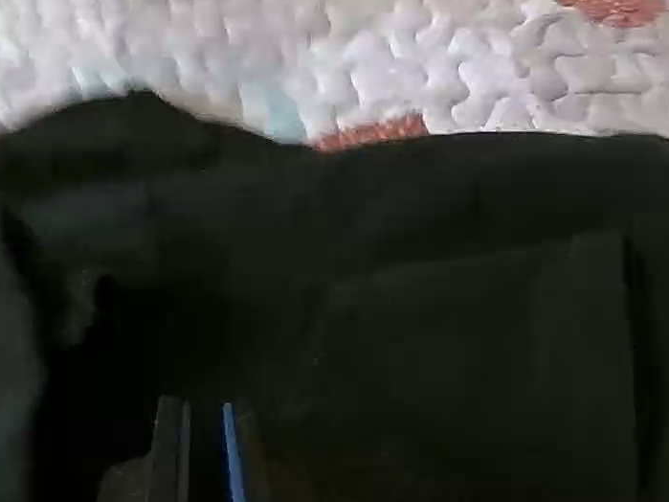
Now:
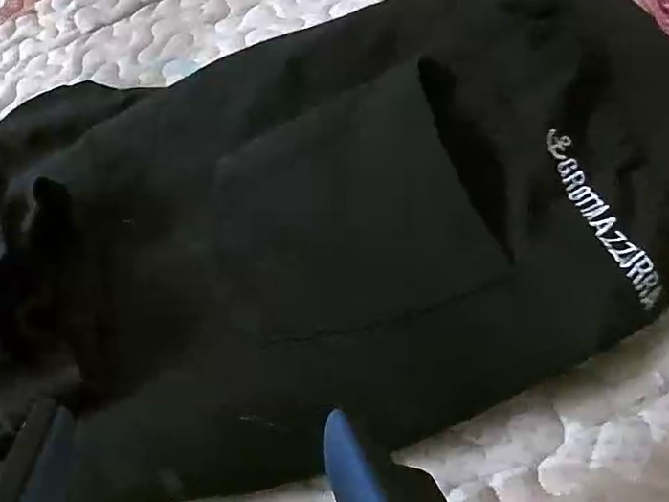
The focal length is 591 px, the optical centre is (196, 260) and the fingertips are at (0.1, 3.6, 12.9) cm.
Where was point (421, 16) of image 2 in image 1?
[633, 182]
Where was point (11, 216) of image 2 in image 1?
[48, 312]
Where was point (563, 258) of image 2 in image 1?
out of view
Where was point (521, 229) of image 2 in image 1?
out of view
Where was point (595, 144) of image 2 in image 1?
out of view
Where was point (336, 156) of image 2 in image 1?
[496, 330]
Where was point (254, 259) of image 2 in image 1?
[369, 441]
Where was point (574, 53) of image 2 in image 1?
out of view
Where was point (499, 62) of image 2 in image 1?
out of view
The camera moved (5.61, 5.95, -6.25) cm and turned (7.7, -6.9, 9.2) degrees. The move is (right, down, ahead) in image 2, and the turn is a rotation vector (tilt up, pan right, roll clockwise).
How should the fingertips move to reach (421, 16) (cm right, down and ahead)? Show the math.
In image 1: (633, 182)
Lens distortion: too large to triangulate
Estimated depth ≈ 18.3 cm
Right of the camera ≈ 7.9 cm
Down from the camera ≈ -8.5 cm
Offset = (right, down, depth) - fingertips = (7.9, -8.5, 18.3) - (0.1, 3.6, 12.9) = (7.8, -12.1, 5.4) cm
Between the fingers? no
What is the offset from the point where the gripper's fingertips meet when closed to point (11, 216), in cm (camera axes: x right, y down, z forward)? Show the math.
In image 1: (48, 312)
Lens distortion: small
With the camera's turn undone = (48, 312) rotated by (-7.7, 6.9, -9.2) degrees = (136, 409)
Shift in y = 409 - 216 = 193 px
Pixels from centre = 409 - 260 = 149 px
Depth = (focal length · move down - pixels from centre · move ahead) / shift = (591 · 5.95 - 149 · (-6.25)) / 193 = (3516.45 - (-931.25)) / 193 = 4447.7 / 193 = 23.0 cm
Right of the camera ≈ -7.5 cm
Down from the camera ≈ -1.8 cm
Offset = (right, down, depth) - fingertips = (-7.5, -1.8, 23.0) - (0.1, 3.6, 12.9) = (-7.6, -5.4, 10.1) cm
Between the fingers? no
